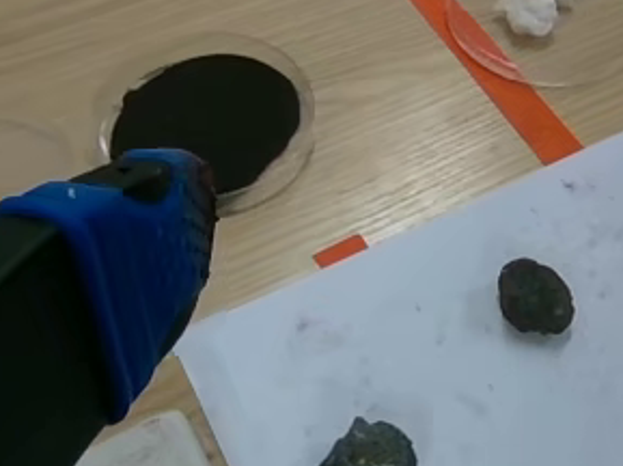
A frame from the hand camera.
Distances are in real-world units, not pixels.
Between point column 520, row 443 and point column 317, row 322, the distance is 8 centimeters.
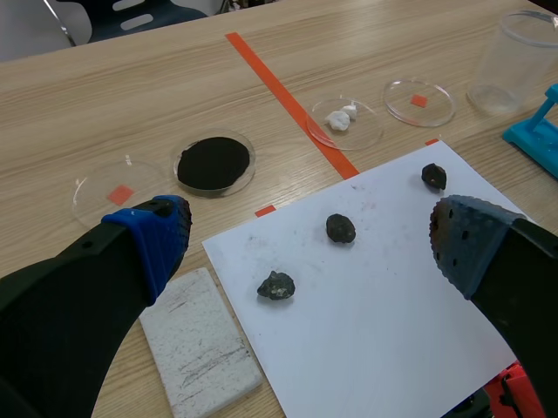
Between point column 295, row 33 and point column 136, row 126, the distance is 29 centimeters.
